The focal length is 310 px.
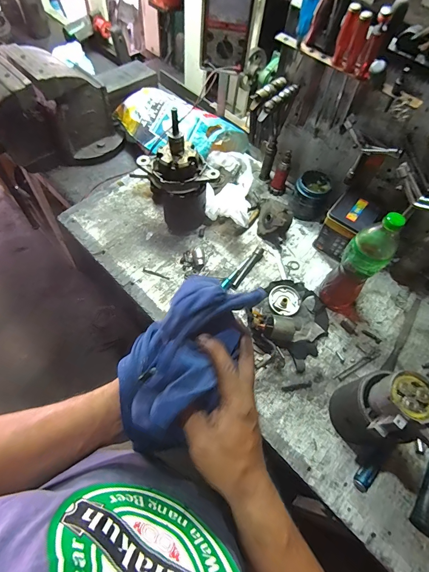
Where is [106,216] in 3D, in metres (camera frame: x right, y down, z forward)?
(-0.297, -0.192, 0.848)

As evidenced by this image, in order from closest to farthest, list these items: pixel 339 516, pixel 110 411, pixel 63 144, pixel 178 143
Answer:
pixel 110 411, pixel 339 516, pixel 178 143, pixel 63 144

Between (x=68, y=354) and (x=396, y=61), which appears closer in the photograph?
(x=396, y=61)

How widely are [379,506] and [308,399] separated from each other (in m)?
0.205

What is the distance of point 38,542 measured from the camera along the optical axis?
0.218 m

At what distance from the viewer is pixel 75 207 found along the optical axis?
863mm

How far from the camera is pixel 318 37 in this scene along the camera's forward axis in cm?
63.5

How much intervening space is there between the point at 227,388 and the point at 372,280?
62.0cm

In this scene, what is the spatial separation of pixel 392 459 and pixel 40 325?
154.5 cm

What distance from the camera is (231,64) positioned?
0.781 meters

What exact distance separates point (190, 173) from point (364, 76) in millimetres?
378

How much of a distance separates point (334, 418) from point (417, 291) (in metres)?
0.409

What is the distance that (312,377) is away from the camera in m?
0.673

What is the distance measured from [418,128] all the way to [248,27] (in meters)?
0.433

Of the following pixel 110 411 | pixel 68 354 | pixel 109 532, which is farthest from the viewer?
pixel 68 354

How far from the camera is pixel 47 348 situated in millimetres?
1507

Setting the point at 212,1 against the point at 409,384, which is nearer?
the point at 409,384

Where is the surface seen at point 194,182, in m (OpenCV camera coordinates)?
(-0.046, -0.234, 0.702)

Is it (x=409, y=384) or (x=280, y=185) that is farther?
(x=280, y=185)

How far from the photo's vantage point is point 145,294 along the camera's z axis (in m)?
0.734

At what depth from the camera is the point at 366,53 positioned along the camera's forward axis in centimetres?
55.8

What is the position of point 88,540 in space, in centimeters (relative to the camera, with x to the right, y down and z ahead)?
(-9.7, 19.4, 23.8)

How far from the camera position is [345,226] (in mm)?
727
